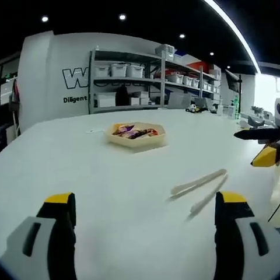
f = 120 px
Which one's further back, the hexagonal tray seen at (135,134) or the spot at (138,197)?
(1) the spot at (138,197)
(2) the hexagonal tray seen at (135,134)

(2)

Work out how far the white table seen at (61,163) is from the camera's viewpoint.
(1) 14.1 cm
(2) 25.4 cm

(2)

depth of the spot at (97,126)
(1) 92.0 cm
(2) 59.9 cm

(2)

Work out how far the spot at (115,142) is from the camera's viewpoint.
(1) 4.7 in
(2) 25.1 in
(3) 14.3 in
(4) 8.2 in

(3)

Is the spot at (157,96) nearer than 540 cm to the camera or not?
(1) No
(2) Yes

(2)

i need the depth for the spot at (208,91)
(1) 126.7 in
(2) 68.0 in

(1)

